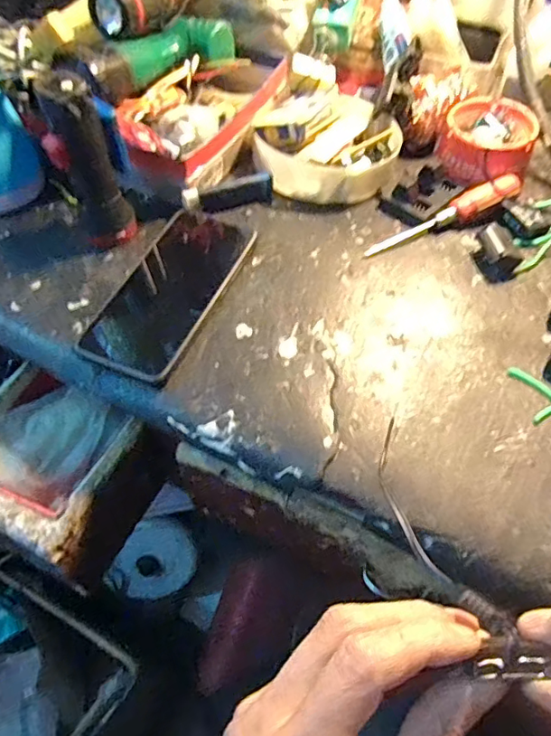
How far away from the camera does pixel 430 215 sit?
1.497 feet

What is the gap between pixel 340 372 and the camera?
0.373 m

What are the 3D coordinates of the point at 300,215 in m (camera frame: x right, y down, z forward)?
(0.022, -0.136, 0.472)

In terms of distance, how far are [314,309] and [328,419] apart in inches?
3.73

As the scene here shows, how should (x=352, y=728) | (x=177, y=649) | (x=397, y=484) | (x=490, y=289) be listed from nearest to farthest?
(x=352, y=728) → (x=397, y=484) → (x=490, y=289) → (x=177, y=649)

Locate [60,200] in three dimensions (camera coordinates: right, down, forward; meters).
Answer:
(-0.197, -0.154, 0.486)

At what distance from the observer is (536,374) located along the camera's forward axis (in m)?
0.373

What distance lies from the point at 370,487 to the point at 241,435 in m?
0.090

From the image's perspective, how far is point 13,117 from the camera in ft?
1.452

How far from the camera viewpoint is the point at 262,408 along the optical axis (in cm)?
35.9

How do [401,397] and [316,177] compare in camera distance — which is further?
[316,177]

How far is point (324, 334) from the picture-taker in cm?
39.1

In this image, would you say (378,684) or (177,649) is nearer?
(378,684)

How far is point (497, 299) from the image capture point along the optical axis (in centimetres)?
41.2

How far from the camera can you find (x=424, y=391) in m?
0.366

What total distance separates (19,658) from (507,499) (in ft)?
2.478

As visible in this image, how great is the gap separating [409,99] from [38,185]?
0.349 meters

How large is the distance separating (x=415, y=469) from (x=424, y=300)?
14.1 cm

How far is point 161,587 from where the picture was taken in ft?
2.742

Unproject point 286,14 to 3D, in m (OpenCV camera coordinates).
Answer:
(0.011, -0.344, 0.515)

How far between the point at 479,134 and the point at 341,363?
0.272 m

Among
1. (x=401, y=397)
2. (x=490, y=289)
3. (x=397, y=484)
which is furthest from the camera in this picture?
(x=490, y=289)

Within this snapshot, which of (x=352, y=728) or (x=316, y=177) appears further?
(x=316, y=177)
